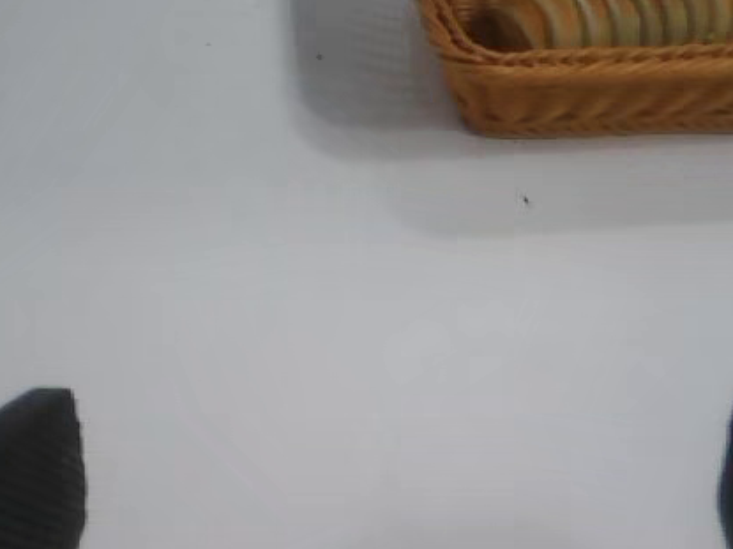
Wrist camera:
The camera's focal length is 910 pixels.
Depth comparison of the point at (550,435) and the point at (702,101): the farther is the point at (702,101).
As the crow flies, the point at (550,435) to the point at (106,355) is 0.178 metres.
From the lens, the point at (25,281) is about 0.387 metres away.
